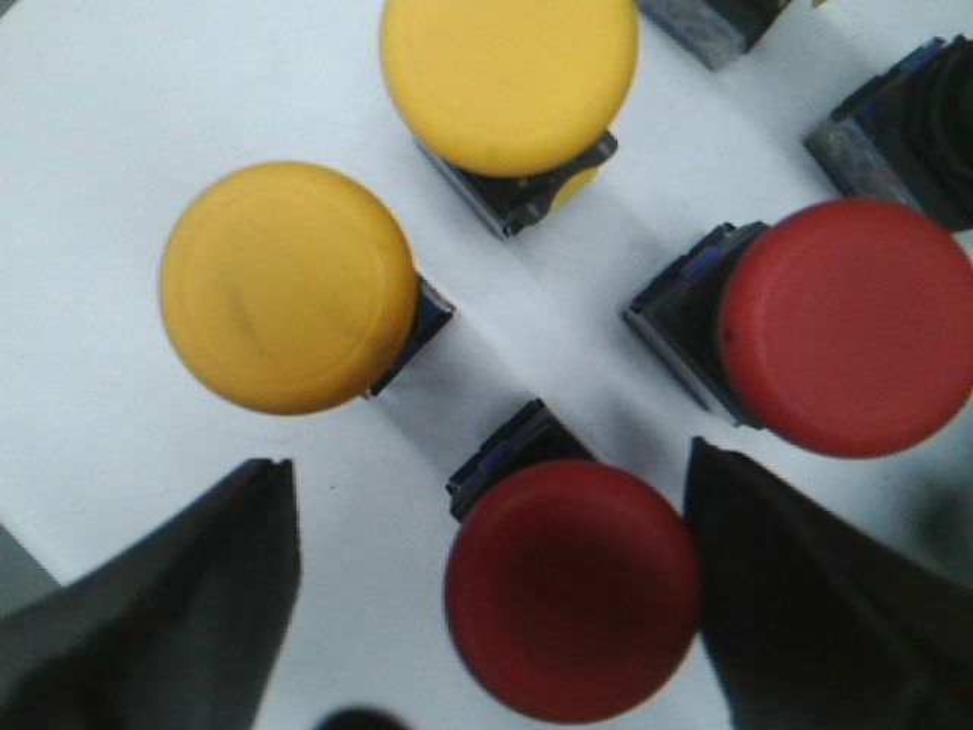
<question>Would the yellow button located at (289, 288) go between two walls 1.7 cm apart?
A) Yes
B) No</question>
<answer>B)</answer>
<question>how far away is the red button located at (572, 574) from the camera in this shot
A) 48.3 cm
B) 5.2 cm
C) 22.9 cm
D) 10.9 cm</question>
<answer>D)</answer>
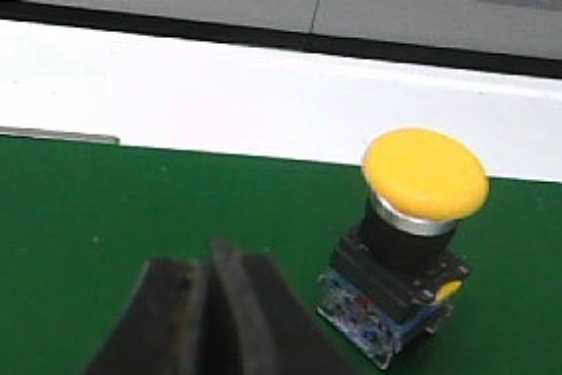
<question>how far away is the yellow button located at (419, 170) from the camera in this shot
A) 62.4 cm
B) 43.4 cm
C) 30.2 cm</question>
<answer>C)</answer>
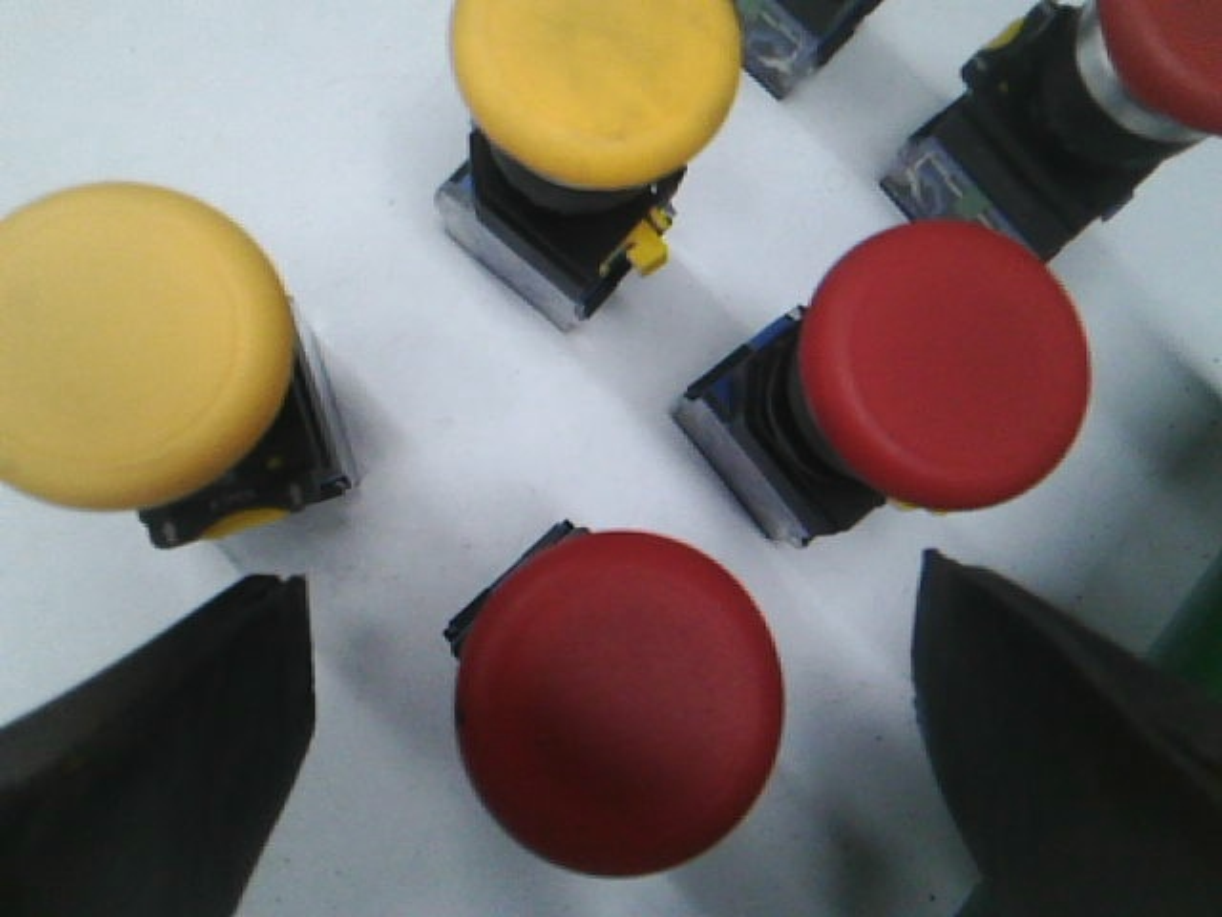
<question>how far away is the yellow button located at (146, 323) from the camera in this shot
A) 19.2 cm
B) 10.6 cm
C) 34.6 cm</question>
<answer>B)</answer>
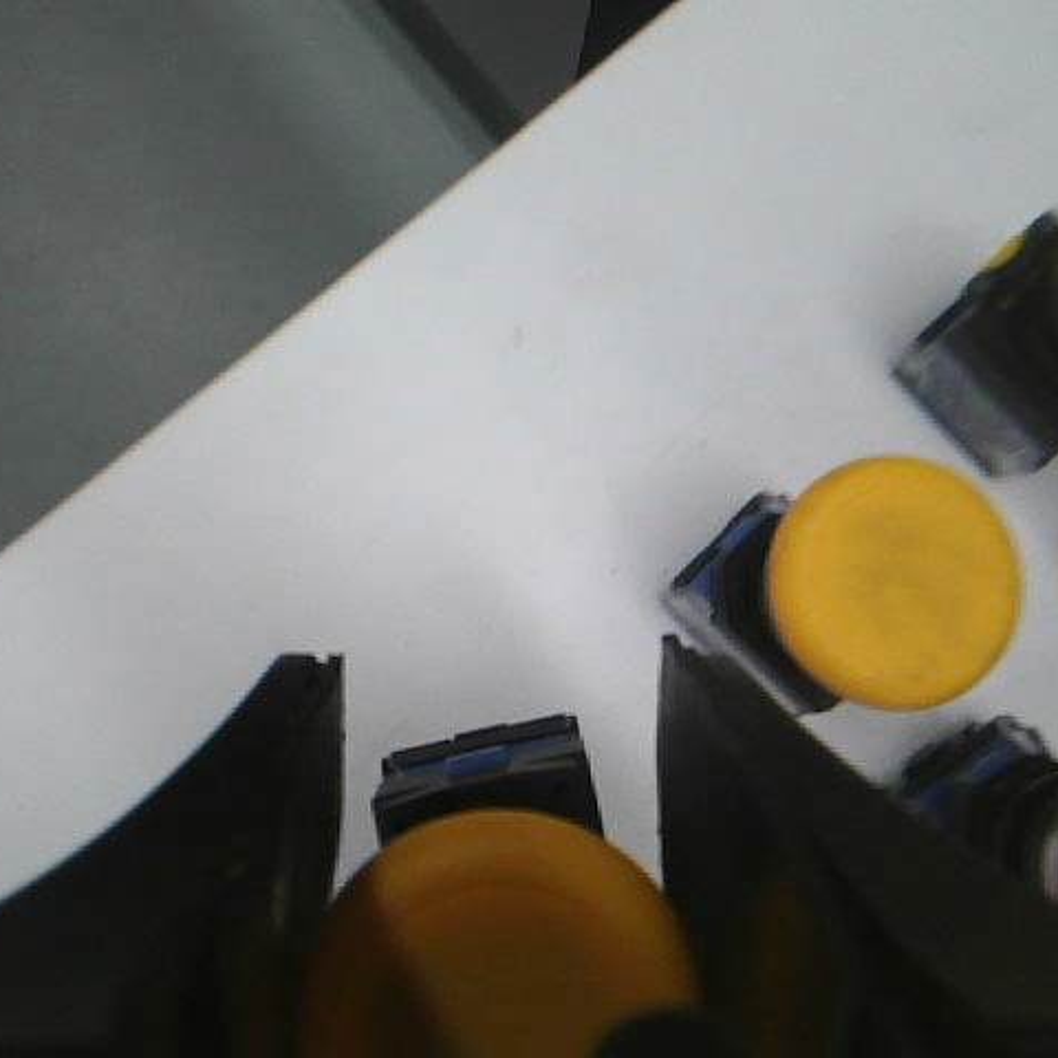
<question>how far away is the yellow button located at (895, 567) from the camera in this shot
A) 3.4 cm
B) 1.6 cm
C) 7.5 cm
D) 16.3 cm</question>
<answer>D)</answer>
